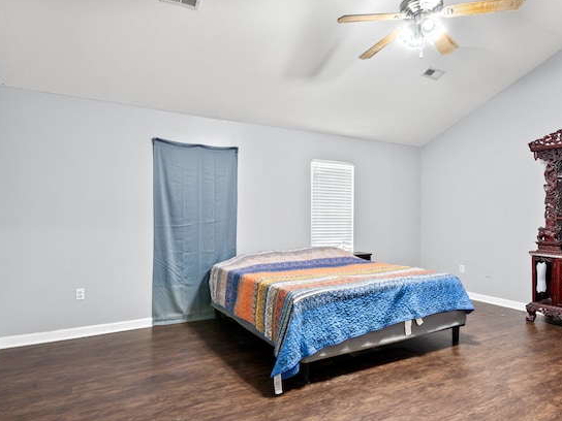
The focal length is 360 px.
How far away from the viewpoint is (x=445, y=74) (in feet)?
14.5

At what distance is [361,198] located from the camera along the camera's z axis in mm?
5563

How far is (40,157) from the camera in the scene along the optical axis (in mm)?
3566

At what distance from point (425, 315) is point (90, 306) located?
3285 mm

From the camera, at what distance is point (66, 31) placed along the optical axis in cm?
305

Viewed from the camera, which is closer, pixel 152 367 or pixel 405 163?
pixel 152 367

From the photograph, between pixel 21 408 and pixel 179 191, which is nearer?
pixel 21 408

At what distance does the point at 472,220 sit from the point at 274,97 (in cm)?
346

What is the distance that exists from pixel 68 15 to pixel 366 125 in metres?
3.73

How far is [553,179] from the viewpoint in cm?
409

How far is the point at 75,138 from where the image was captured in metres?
3.73

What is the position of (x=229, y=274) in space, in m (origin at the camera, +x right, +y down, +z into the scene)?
(-0.52, 0.66, 3.72)

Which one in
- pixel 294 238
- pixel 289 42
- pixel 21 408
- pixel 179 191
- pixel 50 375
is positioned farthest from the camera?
pixel 294 238

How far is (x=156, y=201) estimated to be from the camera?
13.3 ft

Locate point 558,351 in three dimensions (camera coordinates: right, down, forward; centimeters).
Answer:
(250, 127, 320)

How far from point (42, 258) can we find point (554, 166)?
5562 millimetres

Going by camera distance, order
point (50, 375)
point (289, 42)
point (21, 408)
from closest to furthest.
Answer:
point (21, 408) < point (50, 375) < point (289, 42)

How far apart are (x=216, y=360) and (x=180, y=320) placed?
4.10 feet

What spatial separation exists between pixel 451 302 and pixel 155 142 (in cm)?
348

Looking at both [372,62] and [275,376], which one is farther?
[372,62]

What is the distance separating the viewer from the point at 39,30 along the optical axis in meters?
3.01

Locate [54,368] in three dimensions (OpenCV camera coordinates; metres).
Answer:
(-1.81, 1.27, 2.91)

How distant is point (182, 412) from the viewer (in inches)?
89.1
